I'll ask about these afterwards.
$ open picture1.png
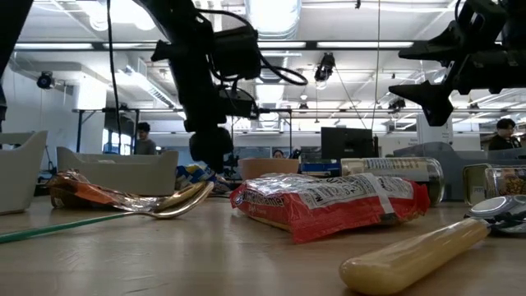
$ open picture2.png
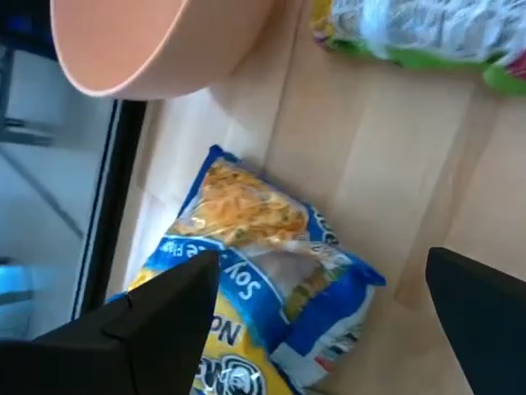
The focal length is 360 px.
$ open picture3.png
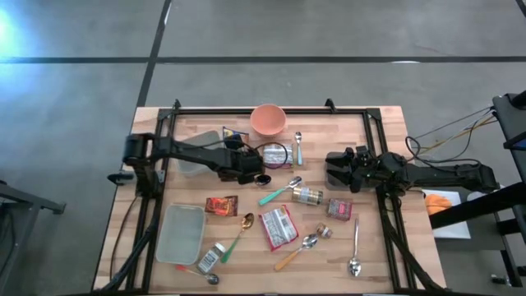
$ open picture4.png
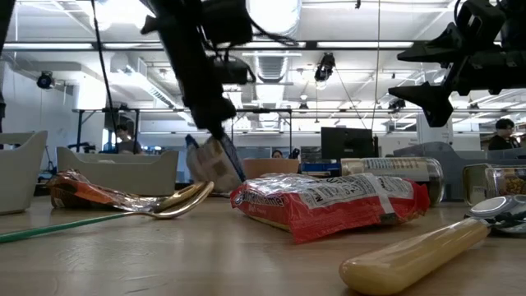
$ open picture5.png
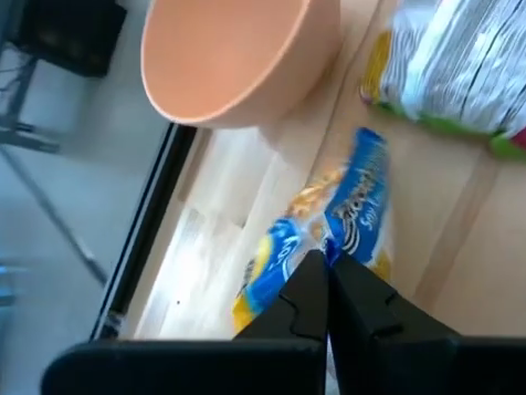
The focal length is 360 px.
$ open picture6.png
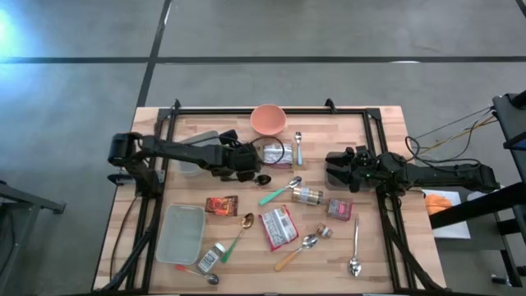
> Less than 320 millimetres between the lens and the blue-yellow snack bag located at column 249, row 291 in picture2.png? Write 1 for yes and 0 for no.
1
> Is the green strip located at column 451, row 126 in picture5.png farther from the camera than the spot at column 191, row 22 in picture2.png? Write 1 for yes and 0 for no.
1
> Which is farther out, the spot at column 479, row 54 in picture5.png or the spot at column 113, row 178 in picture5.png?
spot at column 113, row 178 in picture5.png
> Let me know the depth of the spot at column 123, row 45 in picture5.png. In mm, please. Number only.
2352
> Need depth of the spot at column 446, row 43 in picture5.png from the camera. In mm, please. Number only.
160
